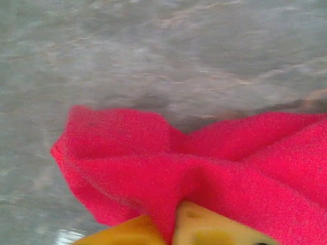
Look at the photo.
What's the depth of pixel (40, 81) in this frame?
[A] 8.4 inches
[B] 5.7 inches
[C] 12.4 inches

[A] 8.4 inches

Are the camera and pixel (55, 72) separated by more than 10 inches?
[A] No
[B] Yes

[A] No

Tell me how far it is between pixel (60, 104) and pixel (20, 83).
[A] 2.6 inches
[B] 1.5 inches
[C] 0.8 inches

[B] 1.5 inches

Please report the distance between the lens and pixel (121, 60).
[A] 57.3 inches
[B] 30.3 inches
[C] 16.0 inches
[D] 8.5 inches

[D] 8.5 inches

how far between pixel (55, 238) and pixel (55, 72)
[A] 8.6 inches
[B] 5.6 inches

[B] 5.6 inches

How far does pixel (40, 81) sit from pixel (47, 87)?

0.3 inches

